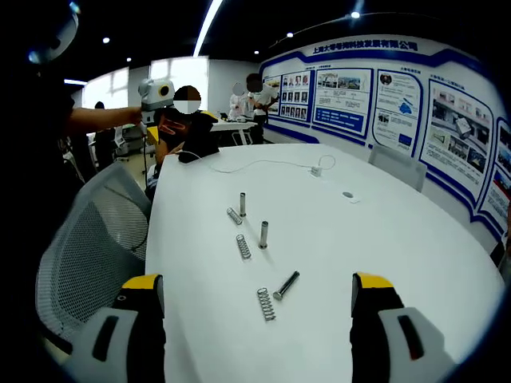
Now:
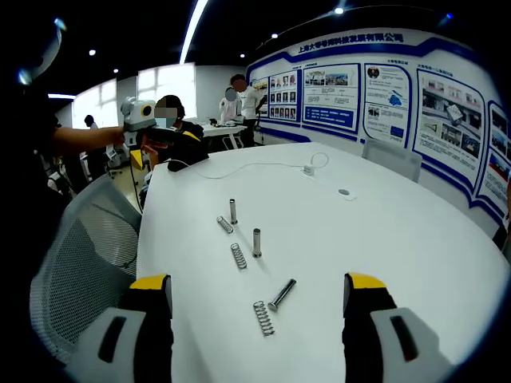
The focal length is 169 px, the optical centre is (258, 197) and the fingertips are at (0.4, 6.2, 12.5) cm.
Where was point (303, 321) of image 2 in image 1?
[304, 310]
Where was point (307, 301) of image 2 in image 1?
[309, 292]
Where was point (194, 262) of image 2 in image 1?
[202, 249]
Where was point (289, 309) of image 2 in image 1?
[292, 299]
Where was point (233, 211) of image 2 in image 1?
[243, 204]
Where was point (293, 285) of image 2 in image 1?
[297, 277]
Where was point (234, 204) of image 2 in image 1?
[244, 198]
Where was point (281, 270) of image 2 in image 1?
[285, 262]
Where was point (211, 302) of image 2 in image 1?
[216, 287]
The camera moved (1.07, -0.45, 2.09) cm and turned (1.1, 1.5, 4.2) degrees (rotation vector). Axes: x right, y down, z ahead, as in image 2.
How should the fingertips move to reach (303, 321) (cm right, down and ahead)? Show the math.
Same point in image 1: (304, 310)
Lens distortion: too large to triangulate
Depth by eye: about 17.8 cm
Right of the camera: about 6.2 cm
Down from the camera: about 16.8 cm
Offset = (right, down, depth) - fingertips = (6.2, 16.8, 17.8) - (0.4, 6.2, 12.5) = (5.8, 10.6, 5.3) cm
Would the fingertips close on that exact spot? no
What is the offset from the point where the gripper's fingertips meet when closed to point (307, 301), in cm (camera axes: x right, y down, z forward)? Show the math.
Same point in image 1: (309, 292)
Lens distortion: too large to triangulate
Depth by eye: about 20.6 cm
Right of the camera: about 7.2 cm
Down from the camera: about 15.2 cm
Offset = (right, down, depth) - fingertips = (7.2, 15.2, 20.6) - (0.4, 6.2, 12.5) = (6.8, 9.0, 8.1) cm
Would the fingertips close on that exact spot? no
